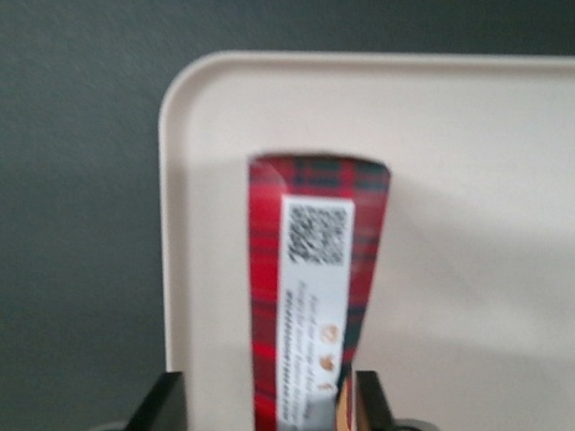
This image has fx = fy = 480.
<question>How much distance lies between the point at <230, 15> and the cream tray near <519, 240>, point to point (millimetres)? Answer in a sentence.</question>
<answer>Taking depth into account, the point at <230, 15> and the cream tray near <519, 240> are 175 mm apart.</answer>
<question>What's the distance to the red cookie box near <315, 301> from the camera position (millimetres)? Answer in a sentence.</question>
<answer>In camera coordinates, the red cookie box near <315, 301> has a depth of 130 mm.</answer>
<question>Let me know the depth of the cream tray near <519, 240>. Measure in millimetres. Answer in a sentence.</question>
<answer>The cream tray near <519, 240> has a depth from the camera of 230 mm.</answer>
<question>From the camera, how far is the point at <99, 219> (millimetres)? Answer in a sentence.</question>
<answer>The camera is separated from the point at <99, 219> by 243 mm.</answer>
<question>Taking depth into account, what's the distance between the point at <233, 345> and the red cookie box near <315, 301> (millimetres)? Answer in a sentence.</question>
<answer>The estimated distance from the red cookie box near <315, 301> to the point at <233, 345> is 128 mm.</answer>
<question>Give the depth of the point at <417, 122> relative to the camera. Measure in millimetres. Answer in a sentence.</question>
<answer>Relative to the camera, the point at <417, 122> sits at a depth of 227 mm.</answer>
